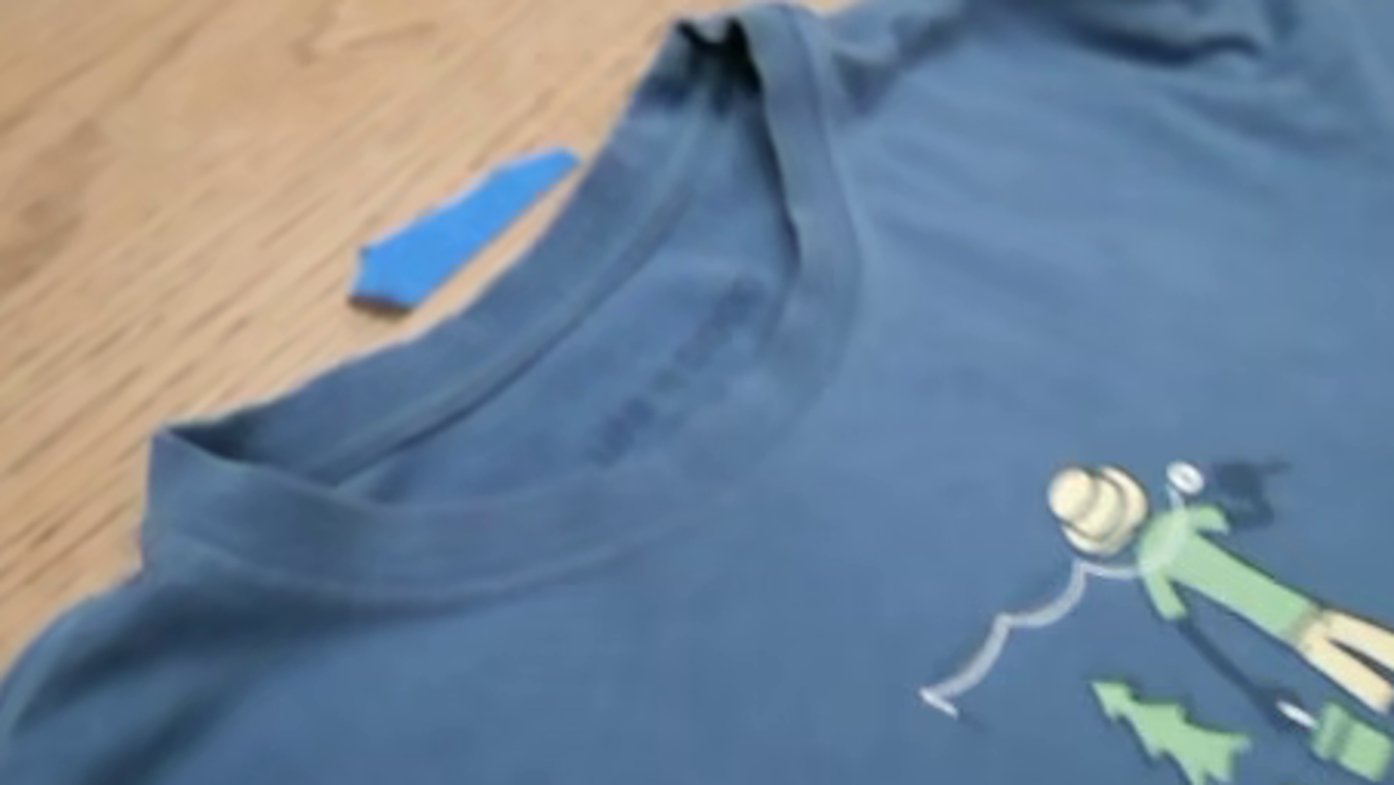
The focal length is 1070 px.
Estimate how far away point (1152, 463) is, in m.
0.240
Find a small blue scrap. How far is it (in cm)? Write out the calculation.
Pixel: (435, 244)
Endpoints: (352, 299), (575, 164)
Size in pixels = sqrt((575 - 352)^2 + (299 - 164)^2) = 261 px
True size ≈ 6.6 cm
Distance from the camera = focal length * true size / size in pixels = 1070 * 6.6 / 261 = 27.1 cm
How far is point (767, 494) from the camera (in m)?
0.228
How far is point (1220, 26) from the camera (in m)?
0.306
